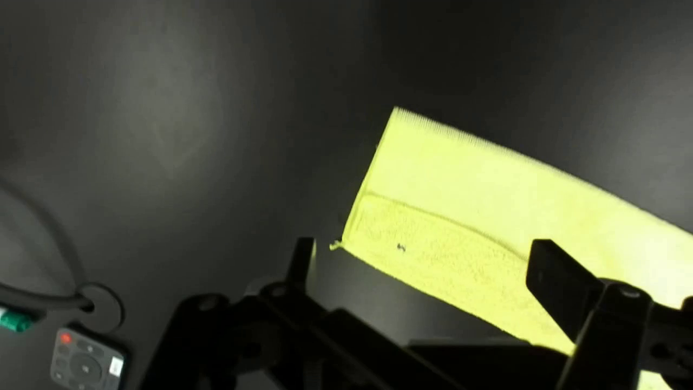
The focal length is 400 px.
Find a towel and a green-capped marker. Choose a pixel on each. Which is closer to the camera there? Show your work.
Towel: pixel (458, 202), depth ~ 33.9 cm
Green-capped marker: pixel (15, 320), depth ~ 45.5 cm
Comparison: 33.9 < 45.5
Closer: towel
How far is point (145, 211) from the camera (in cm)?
40.3
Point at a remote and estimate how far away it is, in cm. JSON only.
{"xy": [87, 364], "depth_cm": 46.1}
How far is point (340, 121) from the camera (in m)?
0.340
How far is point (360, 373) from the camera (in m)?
0.079
